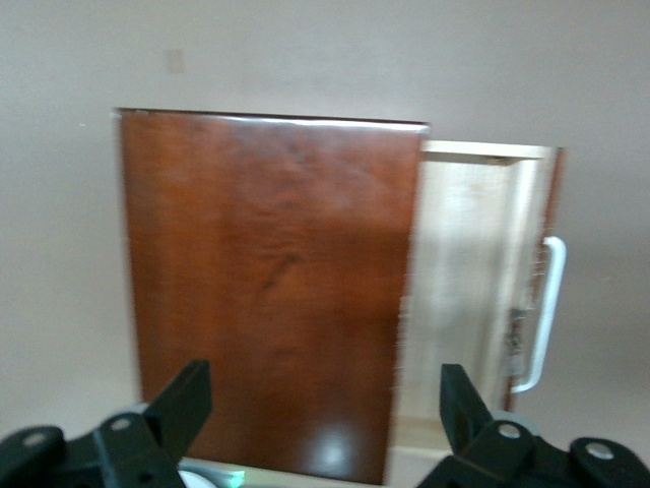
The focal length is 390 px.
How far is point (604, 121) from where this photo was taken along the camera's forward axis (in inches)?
18.27

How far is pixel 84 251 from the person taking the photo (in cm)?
60.9

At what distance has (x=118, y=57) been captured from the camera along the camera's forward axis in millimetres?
531

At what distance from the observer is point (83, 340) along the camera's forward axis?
64.9 centimetres

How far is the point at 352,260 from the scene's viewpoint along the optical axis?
332mm

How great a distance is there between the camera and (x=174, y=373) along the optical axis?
386mm

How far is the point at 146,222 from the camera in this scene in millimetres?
350

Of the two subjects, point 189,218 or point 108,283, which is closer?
point 189,218

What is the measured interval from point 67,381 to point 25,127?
1.380 ft

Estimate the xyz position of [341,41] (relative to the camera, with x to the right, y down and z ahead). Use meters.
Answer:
(0.017, -0.257, 0.486)

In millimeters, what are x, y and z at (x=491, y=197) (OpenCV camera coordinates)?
(167, -52, 402)

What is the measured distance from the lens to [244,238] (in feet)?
1.117

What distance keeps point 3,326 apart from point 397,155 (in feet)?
2.414

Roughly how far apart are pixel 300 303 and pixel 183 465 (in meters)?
0.488

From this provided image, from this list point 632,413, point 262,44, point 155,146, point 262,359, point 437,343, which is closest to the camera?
point 155,146

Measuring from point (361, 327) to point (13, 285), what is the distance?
0.623 m

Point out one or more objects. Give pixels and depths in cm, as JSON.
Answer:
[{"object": "handle", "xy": [548, 305], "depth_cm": 52.2}, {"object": "open drawer", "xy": [461, 295], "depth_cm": 44.1}]

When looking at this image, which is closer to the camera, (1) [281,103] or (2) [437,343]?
(2) [437,343]
